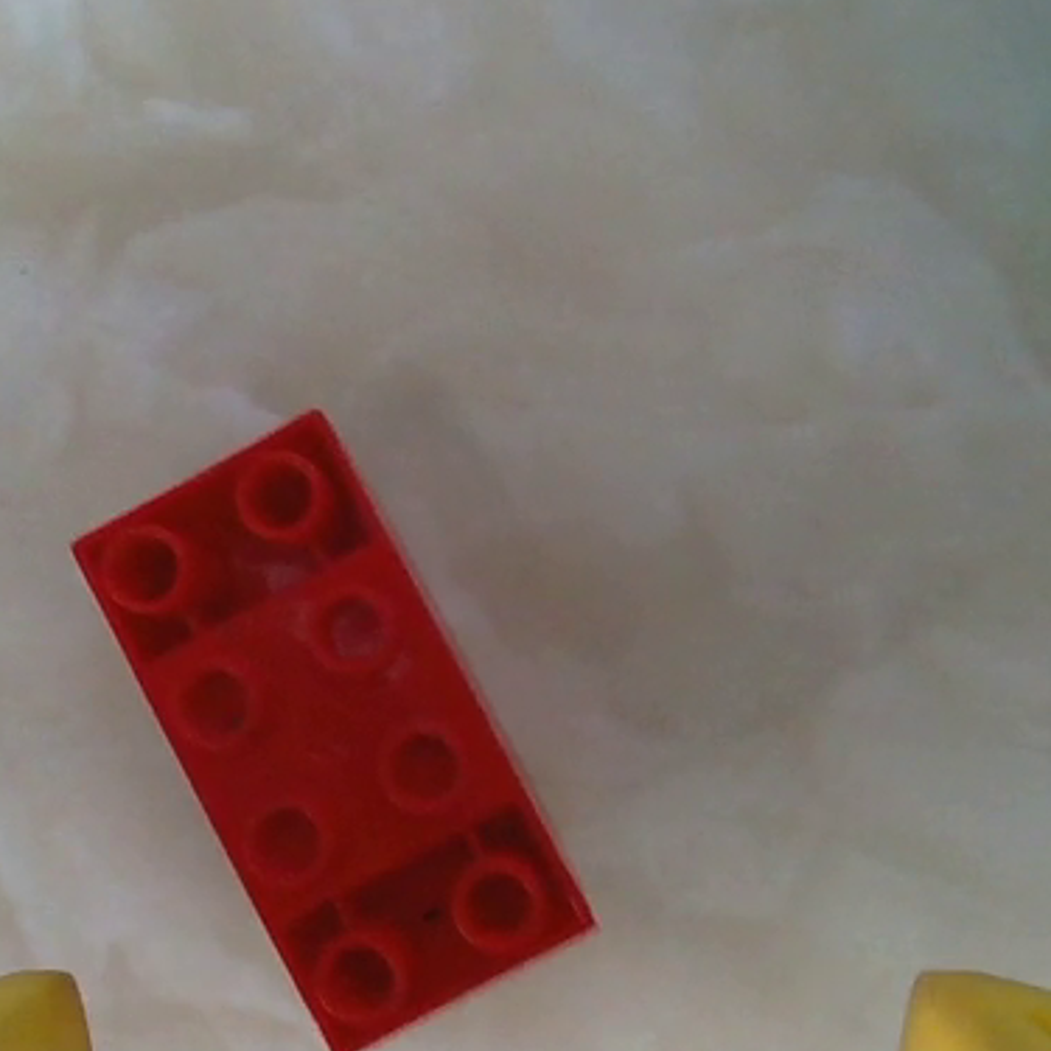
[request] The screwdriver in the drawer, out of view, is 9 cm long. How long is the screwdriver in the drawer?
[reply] The screwdriver in the drawer is 9 cm long.
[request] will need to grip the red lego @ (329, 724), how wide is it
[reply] About 3.1 cm across.
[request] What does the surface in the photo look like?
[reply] It is a pale, whitish surface with a cloudy, marbled look.
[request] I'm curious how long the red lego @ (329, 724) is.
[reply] About 6.3 cm.
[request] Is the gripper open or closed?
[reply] The gripper is open.
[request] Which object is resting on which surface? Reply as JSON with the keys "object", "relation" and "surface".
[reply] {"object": "red toy brick", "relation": "on", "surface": "whitish marbled surface"}
